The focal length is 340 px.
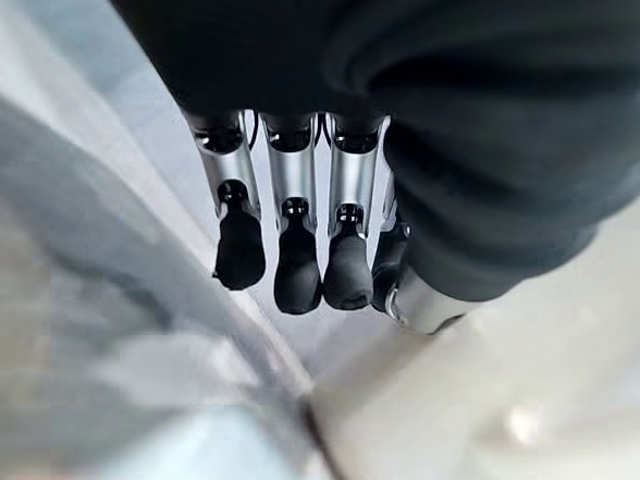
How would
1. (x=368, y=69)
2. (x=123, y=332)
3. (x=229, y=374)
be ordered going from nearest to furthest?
(x=368, y=69) < (x=123, y=332) < (x=229, y=374)

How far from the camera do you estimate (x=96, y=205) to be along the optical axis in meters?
0.118

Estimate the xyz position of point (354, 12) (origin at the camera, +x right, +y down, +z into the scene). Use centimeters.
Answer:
(0.5, -3.2, 5.1)

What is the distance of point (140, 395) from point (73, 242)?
0.046 meters

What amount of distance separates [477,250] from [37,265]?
3.77 inches

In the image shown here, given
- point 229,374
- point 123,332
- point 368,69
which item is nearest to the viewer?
point 368,69

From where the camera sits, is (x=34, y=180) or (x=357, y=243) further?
(x=357, y=243)

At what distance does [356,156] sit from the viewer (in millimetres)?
121

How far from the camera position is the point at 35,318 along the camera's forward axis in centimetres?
6.7

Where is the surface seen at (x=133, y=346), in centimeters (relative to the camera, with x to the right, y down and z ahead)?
(-4.6, 2.7, 8.5)

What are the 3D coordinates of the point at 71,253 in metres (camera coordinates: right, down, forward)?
(-0.063, 0.004, 0.089)

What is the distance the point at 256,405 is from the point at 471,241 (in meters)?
0.094

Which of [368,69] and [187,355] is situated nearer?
[368,69]

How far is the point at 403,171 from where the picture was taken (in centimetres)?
7.3

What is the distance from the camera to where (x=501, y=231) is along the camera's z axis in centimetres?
6.6

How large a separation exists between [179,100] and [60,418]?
2.71 inches

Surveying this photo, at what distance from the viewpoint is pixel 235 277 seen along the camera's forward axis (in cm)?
11.7

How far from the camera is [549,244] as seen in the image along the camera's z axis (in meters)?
0.065

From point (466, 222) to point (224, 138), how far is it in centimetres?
8.7

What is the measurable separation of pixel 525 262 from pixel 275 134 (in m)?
0.089

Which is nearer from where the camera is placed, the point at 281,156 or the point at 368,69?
the point at 368,69

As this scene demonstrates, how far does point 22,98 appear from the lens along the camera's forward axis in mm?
130

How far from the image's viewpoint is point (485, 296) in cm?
8.5
